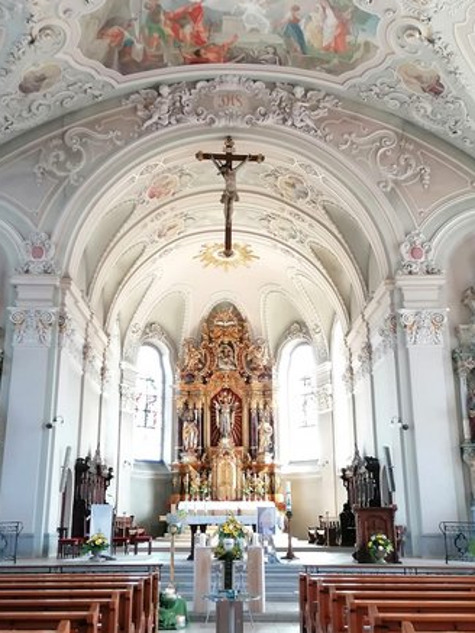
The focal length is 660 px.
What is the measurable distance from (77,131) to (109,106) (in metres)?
0.99

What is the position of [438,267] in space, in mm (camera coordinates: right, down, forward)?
(4759, -1161, 15881)

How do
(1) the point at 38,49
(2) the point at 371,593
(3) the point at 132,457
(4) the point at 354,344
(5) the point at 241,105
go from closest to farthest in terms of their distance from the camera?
(2) the point at 371,593
(1) the point at 38,49
(5) the point at 241,105
(4) the point at 354,344
(3) the point at 132,457

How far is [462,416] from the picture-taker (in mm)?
14871

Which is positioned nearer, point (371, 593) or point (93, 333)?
point (371, 593)

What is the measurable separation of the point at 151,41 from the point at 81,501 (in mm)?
11013

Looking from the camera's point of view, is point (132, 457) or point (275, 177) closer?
point (275, 177)

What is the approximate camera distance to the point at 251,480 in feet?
80.4

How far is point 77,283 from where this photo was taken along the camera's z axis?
57.0ft

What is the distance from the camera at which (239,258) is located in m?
25.4

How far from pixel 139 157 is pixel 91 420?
25.9ft

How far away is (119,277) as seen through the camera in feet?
70.4

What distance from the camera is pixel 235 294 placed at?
1086 inches

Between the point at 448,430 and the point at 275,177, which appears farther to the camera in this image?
the point at 275,177

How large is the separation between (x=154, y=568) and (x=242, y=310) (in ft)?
58.0

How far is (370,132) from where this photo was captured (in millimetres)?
16694

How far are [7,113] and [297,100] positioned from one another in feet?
22.6

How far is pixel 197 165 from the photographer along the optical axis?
18374 mm

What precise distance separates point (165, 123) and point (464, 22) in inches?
280

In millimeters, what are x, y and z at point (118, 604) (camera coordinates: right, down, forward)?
(-947, 2285, 5148)

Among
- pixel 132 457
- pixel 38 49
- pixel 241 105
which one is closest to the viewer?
pixel 38 49

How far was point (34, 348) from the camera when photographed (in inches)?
593

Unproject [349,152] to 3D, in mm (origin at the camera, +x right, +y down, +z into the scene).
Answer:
(2786, -4060, 16697)
